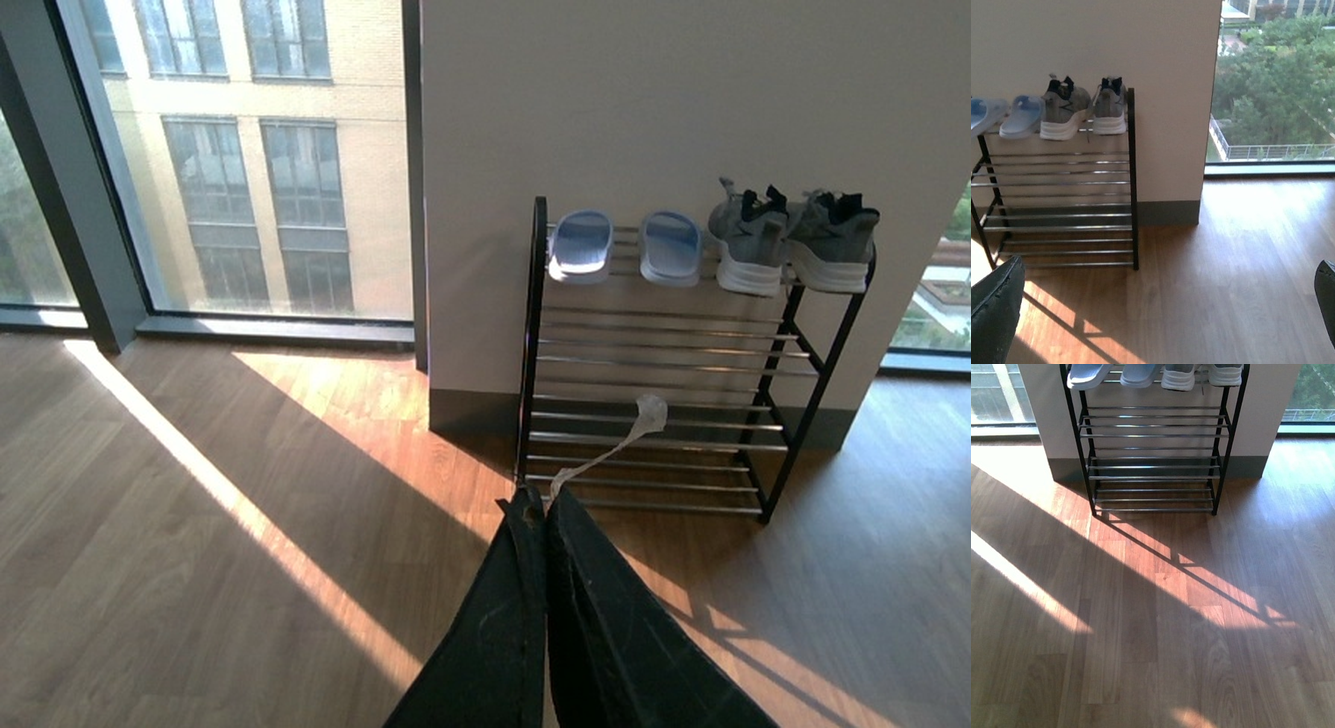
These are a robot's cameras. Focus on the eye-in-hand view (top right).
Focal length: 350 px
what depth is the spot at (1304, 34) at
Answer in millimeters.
1395mm
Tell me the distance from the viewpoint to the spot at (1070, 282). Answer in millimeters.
1073mm
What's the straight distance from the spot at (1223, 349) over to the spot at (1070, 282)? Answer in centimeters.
49cm
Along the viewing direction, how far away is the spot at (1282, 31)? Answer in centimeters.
138cm
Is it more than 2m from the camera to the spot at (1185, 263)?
no
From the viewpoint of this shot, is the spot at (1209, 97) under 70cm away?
no
